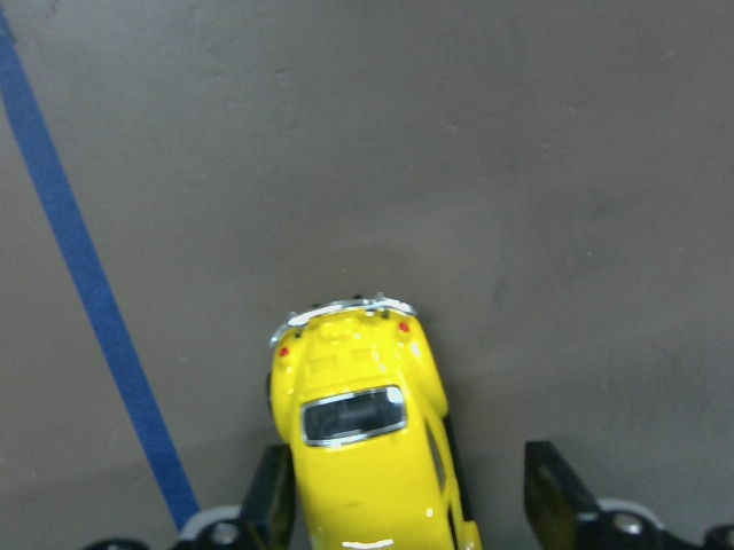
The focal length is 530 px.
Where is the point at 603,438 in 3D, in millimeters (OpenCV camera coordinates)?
(70, 49, 160)

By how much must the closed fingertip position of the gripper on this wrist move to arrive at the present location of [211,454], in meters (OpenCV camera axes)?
(-0.061, -0.002, 0.006)

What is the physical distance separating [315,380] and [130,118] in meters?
0.087

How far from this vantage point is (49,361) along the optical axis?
0.162 meters

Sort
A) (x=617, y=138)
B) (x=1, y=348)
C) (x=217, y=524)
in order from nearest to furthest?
(x=217, y=524) < (x=617, y=138) < (x=1, y=348)

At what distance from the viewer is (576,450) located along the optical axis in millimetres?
161

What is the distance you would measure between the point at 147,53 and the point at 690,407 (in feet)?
0.599

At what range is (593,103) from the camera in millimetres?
139

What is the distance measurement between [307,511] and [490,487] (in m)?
0.072

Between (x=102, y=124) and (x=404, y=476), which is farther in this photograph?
(x=102, y=124)

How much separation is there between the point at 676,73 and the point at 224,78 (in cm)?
11.7

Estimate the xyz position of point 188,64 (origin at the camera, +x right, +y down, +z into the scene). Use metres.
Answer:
(-0.048, -0.056, 0.141)

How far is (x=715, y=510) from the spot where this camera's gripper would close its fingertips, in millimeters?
97

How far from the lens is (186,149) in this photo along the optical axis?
146mm

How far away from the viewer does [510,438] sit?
0.529 ft

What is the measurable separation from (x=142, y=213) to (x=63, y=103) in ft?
0.117

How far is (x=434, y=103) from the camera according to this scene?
14.1 centimetres

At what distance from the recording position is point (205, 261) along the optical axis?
0.153m

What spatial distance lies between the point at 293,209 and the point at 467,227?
49 mm

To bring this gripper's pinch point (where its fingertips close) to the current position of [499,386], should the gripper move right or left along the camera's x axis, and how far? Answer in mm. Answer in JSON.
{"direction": "right", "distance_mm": 27}

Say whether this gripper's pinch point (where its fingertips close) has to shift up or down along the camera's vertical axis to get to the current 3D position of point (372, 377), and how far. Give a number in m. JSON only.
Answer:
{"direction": "up", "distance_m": 0.033}

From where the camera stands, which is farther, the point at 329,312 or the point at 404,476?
the point at 329,312

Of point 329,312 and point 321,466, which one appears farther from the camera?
point 329,312

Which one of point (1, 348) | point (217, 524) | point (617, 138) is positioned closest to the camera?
point (217, 524)

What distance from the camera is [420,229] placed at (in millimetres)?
148

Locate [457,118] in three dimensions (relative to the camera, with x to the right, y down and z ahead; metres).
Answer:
(0.023, -0.041, 0.141)

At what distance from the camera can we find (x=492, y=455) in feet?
0.534
